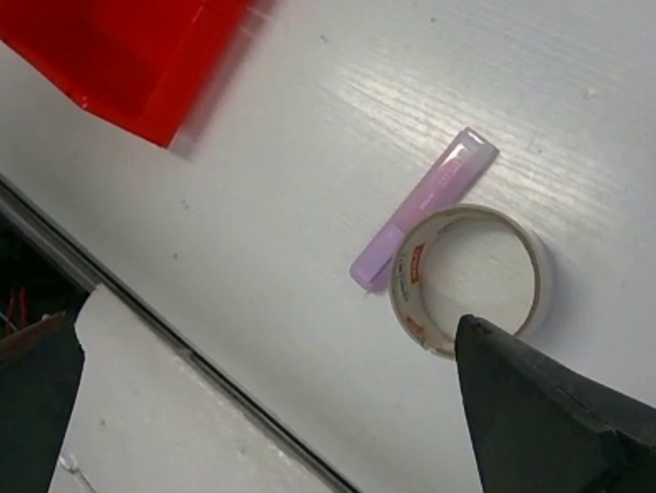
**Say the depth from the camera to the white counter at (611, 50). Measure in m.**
Approximately 0.372 m.

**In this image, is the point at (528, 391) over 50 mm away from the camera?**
yes

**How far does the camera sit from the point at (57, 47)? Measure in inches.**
Looks like 20.6 in.

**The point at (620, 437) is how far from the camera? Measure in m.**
Maybe 0.081 m.

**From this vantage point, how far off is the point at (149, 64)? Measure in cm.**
Approximately 51.9 cm.

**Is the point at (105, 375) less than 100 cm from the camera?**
yes

